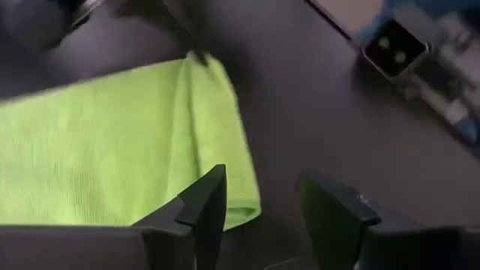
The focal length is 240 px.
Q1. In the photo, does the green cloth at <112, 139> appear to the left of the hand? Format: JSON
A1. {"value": true}

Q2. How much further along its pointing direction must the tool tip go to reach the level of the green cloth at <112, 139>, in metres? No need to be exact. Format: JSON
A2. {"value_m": 0.10}

